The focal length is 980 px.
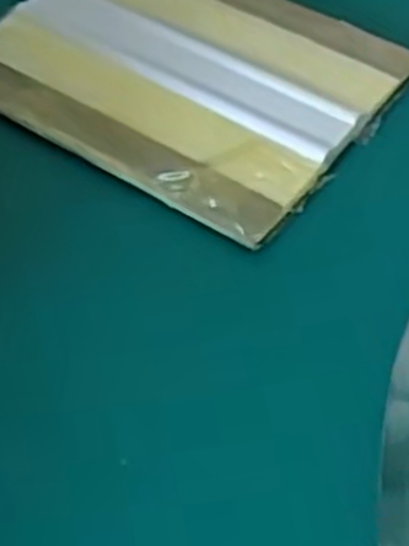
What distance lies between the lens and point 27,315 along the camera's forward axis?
0.725 feet

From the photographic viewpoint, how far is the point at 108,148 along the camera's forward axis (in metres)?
0.228

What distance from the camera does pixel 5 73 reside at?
24.6 cm

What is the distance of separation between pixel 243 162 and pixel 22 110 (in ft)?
0.184

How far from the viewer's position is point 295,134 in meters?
0.227

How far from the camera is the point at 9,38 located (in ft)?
0.827

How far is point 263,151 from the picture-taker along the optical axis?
0.223 m

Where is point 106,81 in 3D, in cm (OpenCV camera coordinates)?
(-2.5, -4.8, 24.5)

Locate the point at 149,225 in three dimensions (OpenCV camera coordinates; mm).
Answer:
(-12, -11, 220)

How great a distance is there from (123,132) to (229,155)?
0.087 ft

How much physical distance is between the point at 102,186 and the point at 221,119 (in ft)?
0.105

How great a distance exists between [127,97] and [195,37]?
2.6 centimetres

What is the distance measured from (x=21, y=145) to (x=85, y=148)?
0.019m

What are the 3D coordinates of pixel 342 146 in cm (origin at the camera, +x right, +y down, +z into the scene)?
(3.2, -2.9, 22.4)

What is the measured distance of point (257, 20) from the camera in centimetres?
25.3

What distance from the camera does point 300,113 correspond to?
23.1cm

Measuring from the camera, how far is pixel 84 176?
22.9cm
